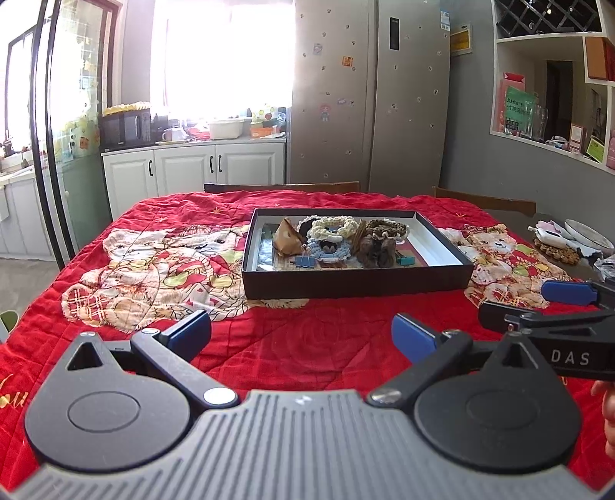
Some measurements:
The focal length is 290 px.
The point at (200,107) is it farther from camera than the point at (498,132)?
yep

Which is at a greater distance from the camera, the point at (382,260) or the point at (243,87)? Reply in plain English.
The farther one is the point at (243,87).

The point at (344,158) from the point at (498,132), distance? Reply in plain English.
It's about 85.1 centimeters.

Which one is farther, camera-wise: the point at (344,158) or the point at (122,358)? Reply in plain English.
The farther one is the point at (344,158).

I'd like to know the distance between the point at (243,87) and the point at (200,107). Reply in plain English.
Around 38.4 centimeters.

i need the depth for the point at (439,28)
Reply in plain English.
I'd say 117.2 centimeters.

